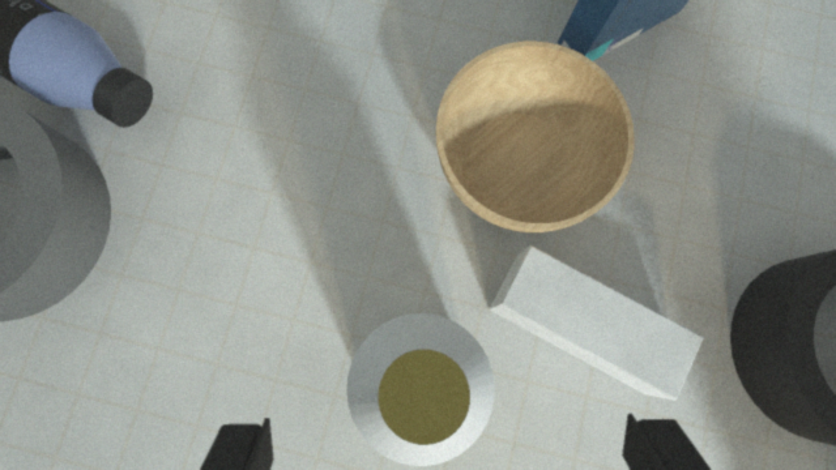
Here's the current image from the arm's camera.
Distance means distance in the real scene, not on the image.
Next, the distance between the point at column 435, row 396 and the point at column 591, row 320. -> 0.13 metres
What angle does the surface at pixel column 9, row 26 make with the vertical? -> 86°
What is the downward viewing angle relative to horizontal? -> 79°
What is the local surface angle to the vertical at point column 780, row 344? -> 2°
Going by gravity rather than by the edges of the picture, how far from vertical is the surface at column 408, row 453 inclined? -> 31°
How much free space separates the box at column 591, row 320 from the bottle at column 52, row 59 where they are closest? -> 0.23 metres
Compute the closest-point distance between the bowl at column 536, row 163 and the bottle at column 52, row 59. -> 0.16 metres
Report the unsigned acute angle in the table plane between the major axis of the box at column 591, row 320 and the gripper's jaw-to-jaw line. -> 29°
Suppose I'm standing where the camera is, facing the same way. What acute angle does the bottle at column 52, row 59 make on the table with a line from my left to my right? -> 31°
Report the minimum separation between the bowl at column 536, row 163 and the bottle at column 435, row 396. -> 0.06 metres
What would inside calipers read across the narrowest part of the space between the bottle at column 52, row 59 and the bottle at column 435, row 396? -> 0.18 metres
